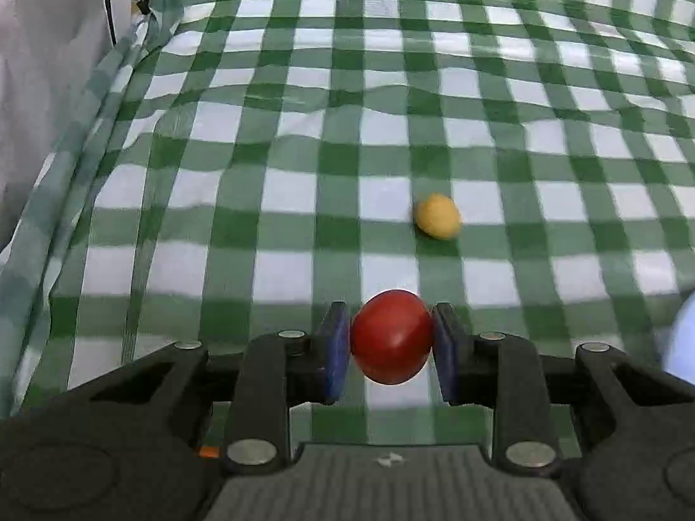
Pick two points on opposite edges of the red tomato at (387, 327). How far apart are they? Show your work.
True size ~ 2.8 cm
Edge pixels: (372, 298), (413, 375)
Size in the image = sqrt((413 - 372)**2 + (375 - 298)**2) = 87 px
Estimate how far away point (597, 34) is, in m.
0.452
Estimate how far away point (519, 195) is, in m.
0.319
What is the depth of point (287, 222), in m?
0.281
